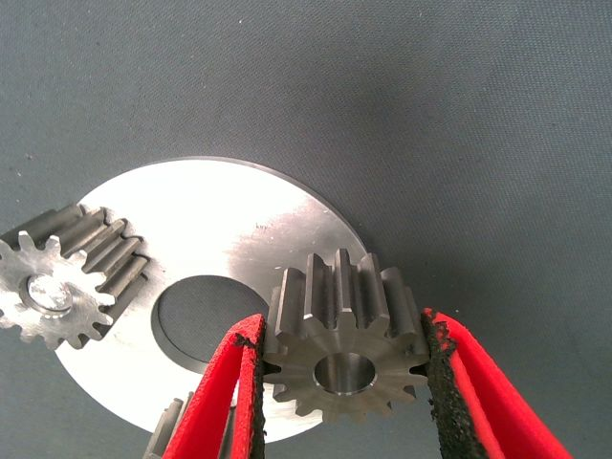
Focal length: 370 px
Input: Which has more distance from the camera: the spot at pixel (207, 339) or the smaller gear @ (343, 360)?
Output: spot at pixel (207, 339)
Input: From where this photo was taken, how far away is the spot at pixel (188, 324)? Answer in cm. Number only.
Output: 16
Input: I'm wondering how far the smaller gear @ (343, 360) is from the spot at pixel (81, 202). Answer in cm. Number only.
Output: 10
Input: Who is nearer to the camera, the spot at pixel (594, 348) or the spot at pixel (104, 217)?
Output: spot at pixel (104, 217)
